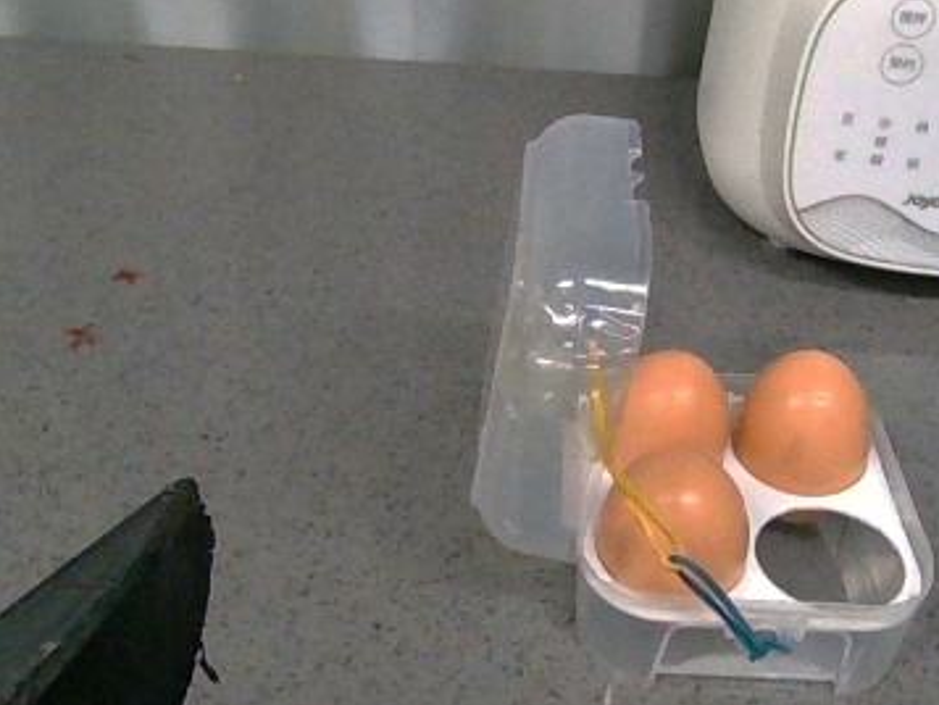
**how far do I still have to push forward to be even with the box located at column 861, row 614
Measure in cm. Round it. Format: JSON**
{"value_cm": 12}

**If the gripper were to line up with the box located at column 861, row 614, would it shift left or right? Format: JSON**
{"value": "right"}

